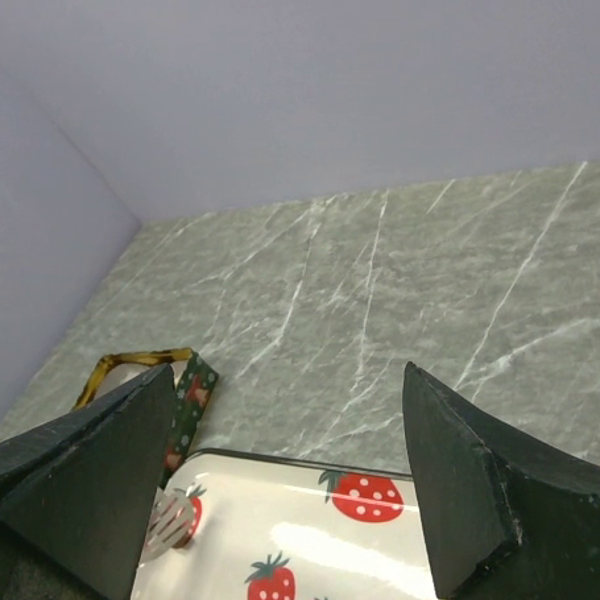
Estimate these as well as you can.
Depth-wise, along the approach, the tray at (301,546) lies in front of the fingers by 0.049 metres.
The lateral move that lines the hand up with the tray at (301,546) is 0.002 metres right.
